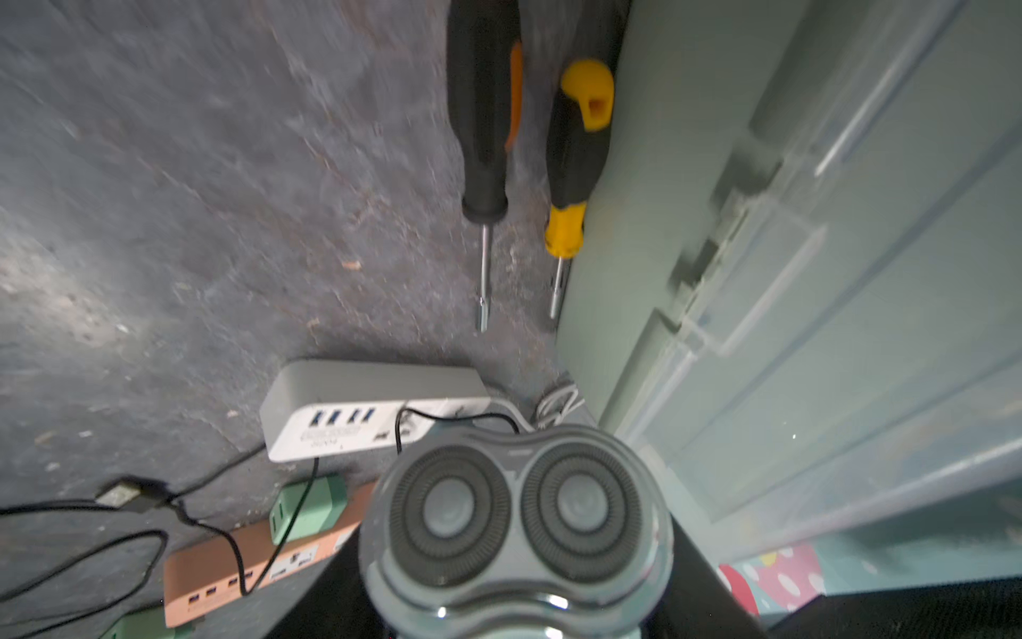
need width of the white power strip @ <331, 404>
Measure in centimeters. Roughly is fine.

6 centimeters

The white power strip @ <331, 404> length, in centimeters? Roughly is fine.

16 centimeters

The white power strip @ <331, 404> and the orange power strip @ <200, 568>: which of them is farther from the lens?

the orange power strip

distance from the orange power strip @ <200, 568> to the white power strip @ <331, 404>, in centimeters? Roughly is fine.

19 centimeters

